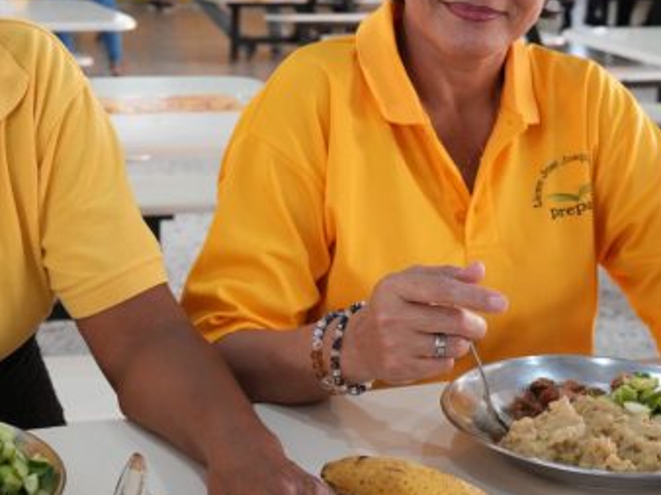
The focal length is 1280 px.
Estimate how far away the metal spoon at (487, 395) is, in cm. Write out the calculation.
Edge pixels: (469, 348), (506, 433)
Actual size across the line of sight: about 9.5 cm
Apparent size = sqrt((506 - 469)^2 + (433 - 348)^2) = 93 px
Distance from the camera = focal length * actual size / apparent size = 1280 * 9.5 / 93 = 130.8 cm
